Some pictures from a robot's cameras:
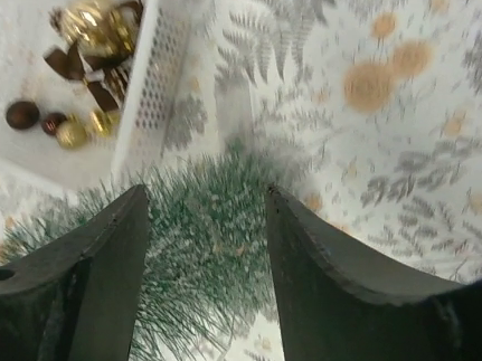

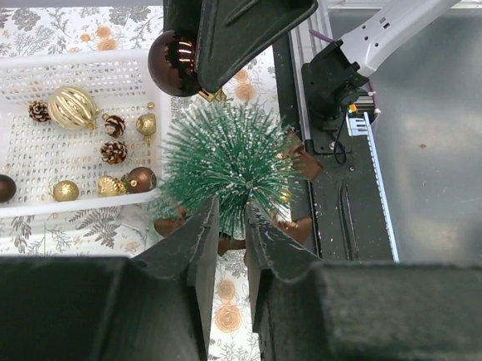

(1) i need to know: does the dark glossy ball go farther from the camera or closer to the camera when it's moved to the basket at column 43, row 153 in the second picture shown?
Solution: farther
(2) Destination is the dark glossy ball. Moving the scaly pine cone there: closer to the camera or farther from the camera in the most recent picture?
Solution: closer
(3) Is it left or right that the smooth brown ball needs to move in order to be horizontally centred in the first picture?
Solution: right
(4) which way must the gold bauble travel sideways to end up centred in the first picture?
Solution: right
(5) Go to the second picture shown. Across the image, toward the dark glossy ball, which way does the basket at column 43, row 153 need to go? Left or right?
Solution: right
